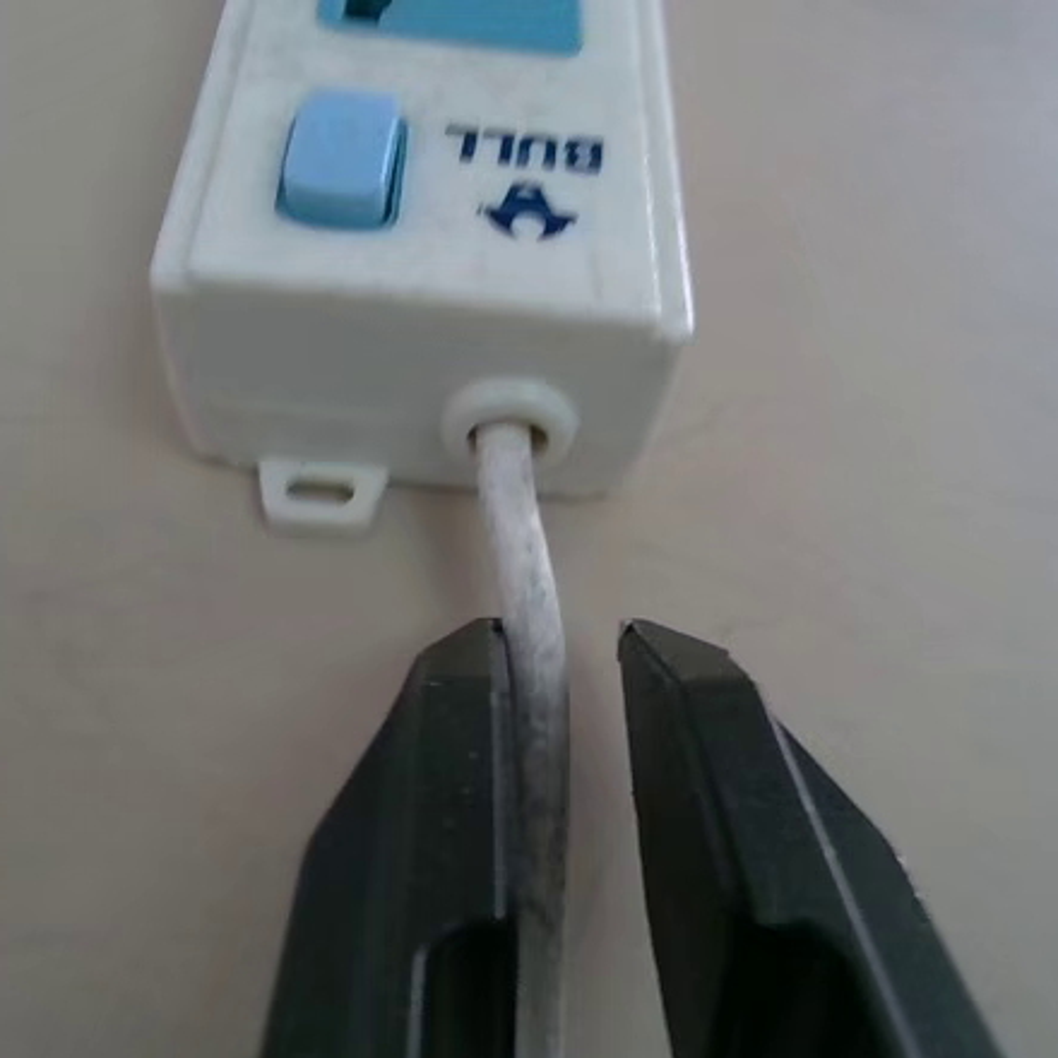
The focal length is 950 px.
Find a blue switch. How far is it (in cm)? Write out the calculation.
Position in the image: (342, 167)
Edges: (286, 152), (403, 166)
Size in pixels = sqrt((403 - 286)^2 + (166 - 152)^2) = 118 px
Real size: about 1.3 cm
Depth = focal length * real size / size in pixels = 950 * 1.3 / 118 = 10.5 cm
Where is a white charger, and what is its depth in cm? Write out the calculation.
Position in the image: (417, 251)
Edges: (152, 265), (686, 265)
Size in pixels = 686 - 152 = 534 px
Real size: about 5.8 cm
Depth = focal length * real size / size in pixels = 950 * 5.8 / 534 = 10.3 cm
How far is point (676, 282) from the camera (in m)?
0.10
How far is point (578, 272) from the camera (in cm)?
10.2
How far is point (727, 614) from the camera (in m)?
0.12
